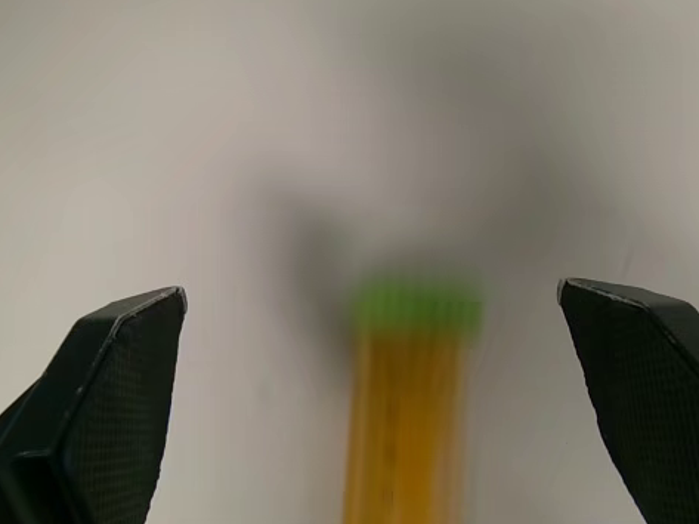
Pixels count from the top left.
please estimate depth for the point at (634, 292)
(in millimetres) 87 millimetres
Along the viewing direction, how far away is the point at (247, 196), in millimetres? 168 millimetres
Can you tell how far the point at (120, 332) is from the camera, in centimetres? 7.3 centimetres
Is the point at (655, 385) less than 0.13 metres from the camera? yes
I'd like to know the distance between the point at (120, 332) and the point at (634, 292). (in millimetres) 72 millimetres
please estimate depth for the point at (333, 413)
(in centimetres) 15.3 centimetres
